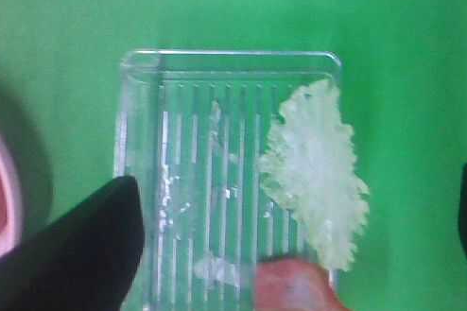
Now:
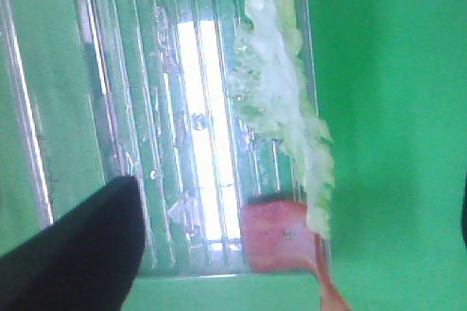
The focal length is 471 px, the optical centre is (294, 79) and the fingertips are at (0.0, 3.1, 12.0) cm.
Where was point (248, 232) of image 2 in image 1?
[258, 285]
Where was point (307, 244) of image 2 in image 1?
[306, 295]
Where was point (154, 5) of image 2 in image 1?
[212, 101]
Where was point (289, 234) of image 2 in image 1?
[291, 288]
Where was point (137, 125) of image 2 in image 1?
[181, 192]
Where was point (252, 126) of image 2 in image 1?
[273, 197]
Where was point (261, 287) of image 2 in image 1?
out of view
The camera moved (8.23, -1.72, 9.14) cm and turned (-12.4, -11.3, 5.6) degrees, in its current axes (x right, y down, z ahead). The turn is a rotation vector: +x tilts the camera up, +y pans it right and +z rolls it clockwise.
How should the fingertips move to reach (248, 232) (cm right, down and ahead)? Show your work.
Same point in image 1: (258, 285)
Lens distortion: small
Without the rotation = (258, 285) rotated by (12.4, 11.3, -5.6) degrees = (365, 171)
Disparity in x = 365 - 248 = 117 px
Pixels from centre = 365 - 294 = 71 px
Depth = (focal length · move right - pixels from centre · move ahead) / disparity = (471 · 8.23 - 71 · 9.14) / 117 = (3876.33 - 648.94) / 117 = 3227.39 / 117 = 27.6 cm
Right of the camera = (x - centre x) · depth / focal length = (248 - 294) · 27.6 / 471 = -2.7 cm
Down from the camera = (y - centre y) · depth / focal length = (232 - 79) · 27.6 / 471 = 9.0 cm
Offset = (right, down, depth) - fingertips = (-2.7, 9.0, 27.6) - (0.0, 3.1, 12.0) = (-2.7, 5.9, 15.6) cm
Between the fingers? no
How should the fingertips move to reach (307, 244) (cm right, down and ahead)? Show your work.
Same point in image 1: (306, 295)
Lens distortion: small
Without the rotation = (306, 295) rotated by (12.4, 11.3, -5.6) degrees = (412, 179)
Disparity in x = 412 - 307 = 105 px
Pixels from centre = 412 - 294 = 118 px
Depth = (focal length · move right - pixels from centre · move ahead) / disparity = (471 · 8.23 - 118 · 9.14) / 105 = (3876.33 - 1078.52) / 105 = 2797.81 / 105 = 26.6 cm
Right of the camera = (x - centre x) · depth / focal length = (307 - 294) · 26.6 / 471 = 0.7 cm
Down from the camera = (y - centre y) · depth / focal length = (244 - 79) · 26.6 / 471 = 9.3 cm
Offset = (right, down, depth) - fingertips = (0.7, 9.3, 26.6) - (0.0, 3.1, 12.0) = (0.7, 6.2, 14.6) cm
Between the fingers? no
